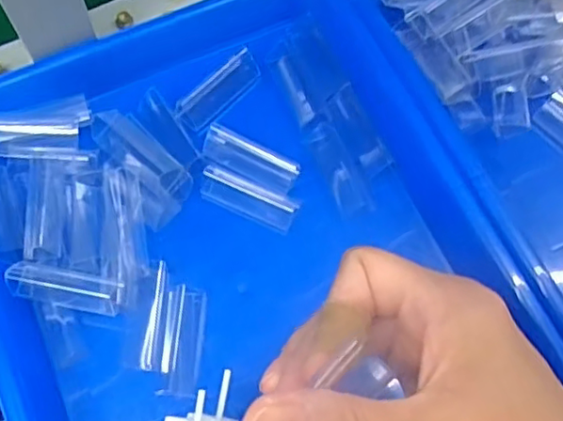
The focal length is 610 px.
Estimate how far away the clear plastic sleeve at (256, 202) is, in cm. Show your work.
Edge pixels: (204, 179), (294, 219)
True span ~ 5.4 cm
Span in pixels = sqrt((294 - 204)**2 + (219 - 179)**2) = 98 px
Distance = focal length * true span / span in pixels = 610 * 5.4 / 98 = 33.6 cm
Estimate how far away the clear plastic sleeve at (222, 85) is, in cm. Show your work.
Edge pixels: (181, 124), (255, 62)
True span ~ 5.6 cm
Span in pixels = sqrt((255 - 181)**2 + (124 - 62)**2) = 97 px
Distance = focal length * true span / span in pixels = 610 * 5.6 / 97 = 35.2 cm
